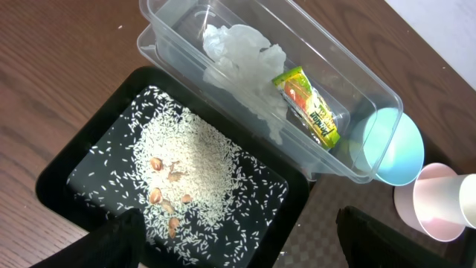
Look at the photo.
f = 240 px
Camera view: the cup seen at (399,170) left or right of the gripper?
Right.
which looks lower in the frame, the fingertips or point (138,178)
The fingertips.
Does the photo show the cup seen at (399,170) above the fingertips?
Yes.
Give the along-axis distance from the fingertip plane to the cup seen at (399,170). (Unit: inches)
~9.9 in.
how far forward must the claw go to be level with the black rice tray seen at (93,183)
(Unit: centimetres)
~15.9 cm.
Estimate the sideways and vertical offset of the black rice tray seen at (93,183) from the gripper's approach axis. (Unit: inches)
6.8 in to the left; 4.1 in down.
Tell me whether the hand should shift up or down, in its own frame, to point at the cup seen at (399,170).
Down.
